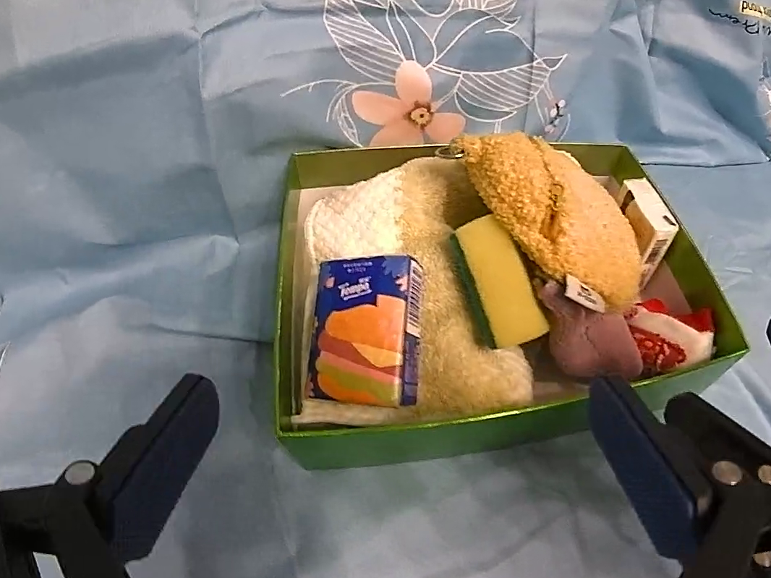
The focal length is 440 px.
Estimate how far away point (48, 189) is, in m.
0.243
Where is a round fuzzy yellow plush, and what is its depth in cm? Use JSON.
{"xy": [586, 240], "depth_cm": 19.3}
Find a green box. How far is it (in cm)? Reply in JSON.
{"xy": [369, 446], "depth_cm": 19.7}
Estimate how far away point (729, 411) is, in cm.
25.5
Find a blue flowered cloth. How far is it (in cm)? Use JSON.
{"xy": [75, 97], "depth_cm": 21.4}
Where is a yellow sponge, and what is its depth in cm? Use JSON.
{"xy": [489, 266], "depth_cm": 20.5}
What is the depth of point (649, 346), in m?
0.248
